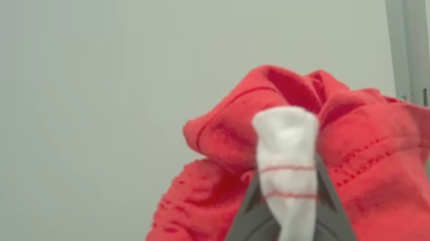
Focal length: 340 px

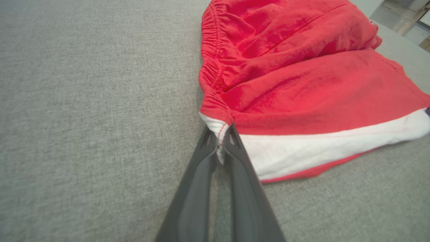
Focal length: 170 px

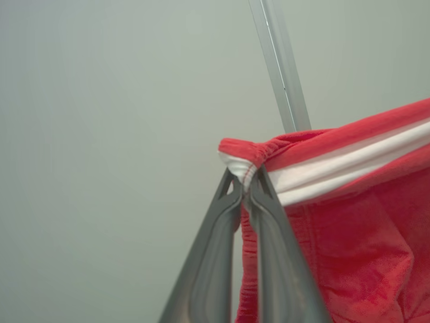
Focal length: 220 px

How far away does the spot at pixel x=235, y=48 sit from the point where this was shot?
50.0cm

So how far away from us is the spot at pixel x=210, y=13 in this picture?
48.6cm

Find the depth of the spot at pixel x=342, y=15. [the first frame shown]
53.3cm

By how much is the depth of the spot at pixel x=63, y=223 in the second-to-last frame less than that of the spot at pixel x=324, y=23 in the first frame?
46.3cm

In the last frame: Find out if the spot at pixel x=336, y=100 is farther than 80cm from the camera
Nope

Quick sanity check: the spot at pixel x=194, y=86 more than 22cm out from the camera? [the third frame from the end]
Yep

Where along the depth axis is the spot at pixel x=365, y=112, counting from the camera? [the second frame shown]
14.1cm

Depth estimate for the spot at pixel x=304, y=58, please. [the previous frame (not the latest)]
13.5cm

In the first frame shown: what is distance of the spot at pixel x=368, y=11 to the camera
53.3cm

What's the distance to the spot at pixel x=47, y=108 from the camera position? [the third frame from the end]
54.7cm

